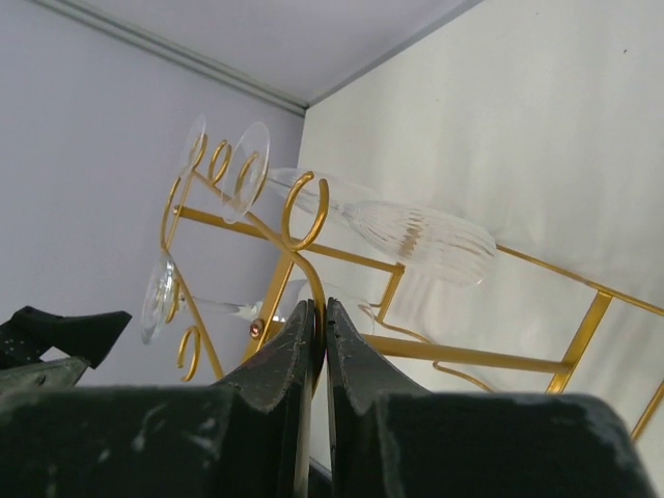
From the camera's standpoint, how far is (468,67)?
1.838 feet

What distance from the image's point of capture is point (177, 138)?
851mm

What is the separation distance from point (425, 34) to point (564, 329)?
51.5 centimetres

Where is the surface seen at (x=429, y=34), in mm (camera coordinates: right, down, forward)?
(157, -352, 651)

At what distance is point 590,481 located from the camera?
0.030 metres

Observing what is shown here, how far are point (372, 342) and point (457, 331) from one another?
0.308 metres

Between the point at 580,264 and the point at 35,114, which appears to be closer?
the point at 580,264

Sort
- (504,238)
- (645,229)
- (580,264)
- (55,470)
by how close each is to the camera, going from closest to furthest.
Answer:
(55,470) < (645,229) < (580,264) < (504,238)

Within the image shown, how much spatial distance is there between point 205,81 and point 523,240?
0.752 metres

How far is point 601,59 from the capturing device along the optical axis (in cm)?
41.0

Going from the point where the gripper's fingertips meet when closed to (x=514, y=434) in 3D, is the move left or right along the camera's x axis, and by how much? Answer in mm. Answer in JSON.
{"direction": "right", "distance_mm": 18}

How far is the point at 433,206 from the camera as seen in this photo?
0.561 meters

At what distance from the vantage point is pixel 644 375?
329 mm

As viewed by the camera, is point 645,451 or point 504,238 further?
point 504,238

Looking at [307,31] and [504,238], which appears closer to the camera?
[504,238]

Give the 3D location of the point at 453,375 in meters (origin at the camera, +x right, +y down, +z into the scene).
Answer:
(0.144, 0.145, 0.478)

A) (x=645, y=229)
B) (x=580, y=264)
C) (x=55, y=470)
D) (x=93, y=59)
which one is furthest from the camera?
(x=93, y=59)

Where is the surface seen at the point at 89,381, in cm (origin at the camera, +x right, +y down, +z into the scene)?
(-45.3, 24.1, 75.3)

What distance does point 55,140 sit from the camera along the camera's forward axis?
734 millimetres

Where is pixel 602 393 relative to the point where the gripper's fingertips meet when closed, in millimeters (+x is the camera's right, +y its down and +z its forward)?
(240, 103, 202)

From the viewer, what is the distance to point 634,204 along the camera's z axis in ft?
1.178

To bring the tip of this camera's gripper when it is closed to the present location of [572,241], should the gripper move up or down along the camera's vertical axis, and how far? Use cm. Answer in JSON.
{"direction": "up", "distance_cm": 3.1}

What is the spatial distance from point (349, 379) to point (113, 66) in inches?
36.11

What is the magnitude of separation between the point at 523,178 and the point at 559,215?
2.53 inches

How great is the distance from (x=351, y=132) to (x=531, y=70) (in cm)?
36.0

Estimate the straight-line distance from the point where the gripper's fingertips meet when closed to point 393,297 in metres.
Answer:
0.451

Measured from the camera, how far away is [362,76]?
78.6 cm
